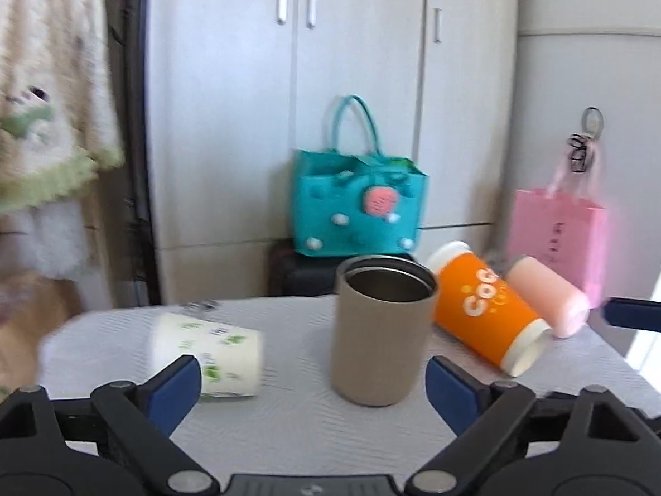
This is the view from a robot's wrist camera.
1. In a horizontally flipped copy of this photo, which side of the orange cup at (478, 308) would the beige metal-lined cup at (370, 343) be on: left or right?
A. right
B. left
A
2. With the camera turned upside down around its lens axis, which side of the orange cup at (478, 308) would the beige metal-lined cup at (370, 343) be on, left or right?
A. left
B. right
B
